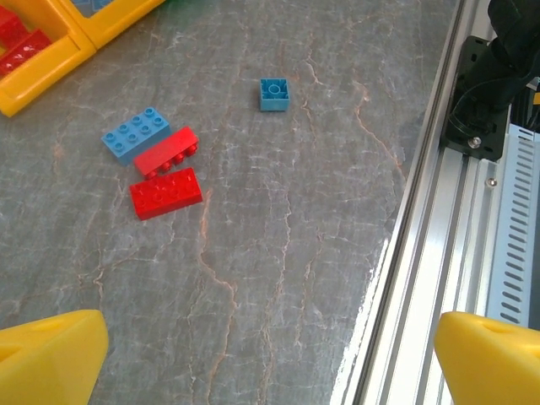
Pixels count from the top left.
The aluminium rail seen at (472, 211) sits toward which compass direction, east or west, if this photo was taken with the camera level and looking south?
west
Which half of the photo would you search to find the aluminium rail seen at (472, 211), right or left?
right
If the photo is trimmed a little at a time from the top, which of the small blue brick seen at (273, 94) or the aluminium rail seen at (472, 211) gets cut off first?
the small blue brick
